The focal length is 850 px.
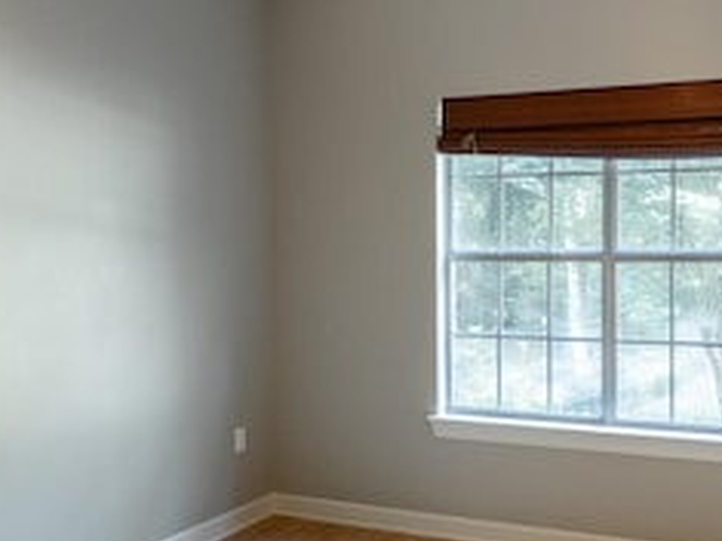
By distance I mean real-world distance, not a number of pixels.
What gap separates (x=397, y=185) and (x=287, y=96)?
2.50 feet

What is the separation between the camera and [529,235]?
3806 mm

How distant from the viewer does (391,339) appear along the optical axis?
406 centimetres

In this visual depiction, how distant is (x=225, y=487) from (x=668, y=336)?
2.17 m

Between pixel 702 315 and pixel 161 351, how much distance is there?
231cm

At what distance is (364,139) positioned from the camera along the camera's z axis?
4105 mm

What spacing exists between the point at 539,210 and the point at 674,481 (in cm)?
131

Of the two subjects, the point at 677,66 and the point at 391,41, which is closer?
the point at 677,66

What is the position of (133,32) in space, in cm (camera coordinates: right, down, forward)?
(-90, -99, 368)

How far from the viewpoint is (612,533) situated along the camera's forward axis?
350 centimetres

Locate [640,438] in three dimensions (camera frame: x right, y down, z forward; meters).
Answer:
(1.18, 0.70, 3.41)

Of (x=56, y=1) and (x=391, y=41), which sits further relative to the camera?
(x=391, y=41)

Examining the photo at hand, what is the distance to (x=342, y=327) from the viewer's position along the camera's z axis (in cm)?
421

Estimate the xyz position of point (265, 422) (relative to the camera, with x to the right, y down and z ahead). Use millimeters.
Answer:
(-439, 757, 4375)

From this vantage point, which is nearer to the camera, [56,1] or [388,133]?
[56,1]

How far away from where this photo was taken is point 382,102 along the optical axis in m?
4.04

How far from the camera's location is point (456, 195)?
3988 mm

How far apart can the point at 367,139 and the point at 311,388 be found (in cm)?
126

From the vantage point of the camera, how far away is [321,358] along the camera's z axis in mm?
4273

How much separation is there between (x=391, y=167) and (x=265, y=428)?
1.46m

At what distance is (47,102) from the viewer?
3.35m
